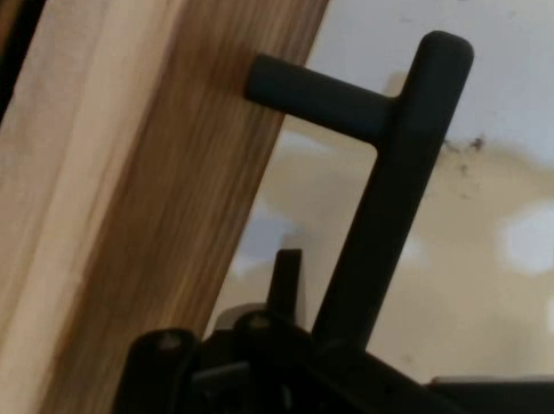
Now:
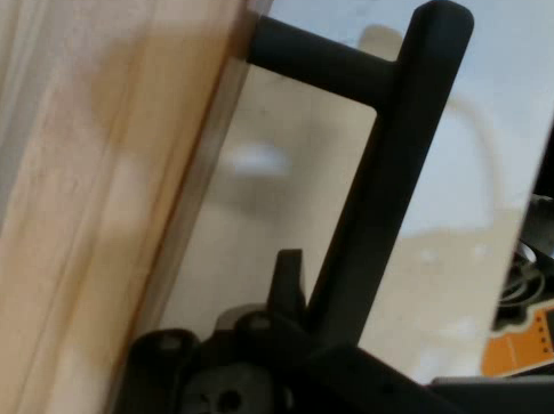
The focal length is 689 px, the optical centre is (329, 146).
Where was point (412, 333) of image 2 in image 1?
out of view
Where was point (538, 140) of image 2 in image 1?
out of view
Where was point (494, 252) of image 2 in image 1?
out of view
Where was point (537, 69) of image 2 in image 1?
out of view
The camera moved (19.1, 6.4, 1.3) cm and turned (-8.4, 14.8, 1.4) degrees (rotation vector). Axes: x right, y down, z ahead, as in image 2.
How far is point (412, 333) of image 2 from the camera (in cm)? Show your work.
In image 1: out of view, so can't triangulate
Depth ≈ 26.3 cm
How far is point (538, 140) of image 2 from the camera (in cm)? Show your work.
In image 1: out of view, so can't triangulate
Depth ≈ 26.5 cm
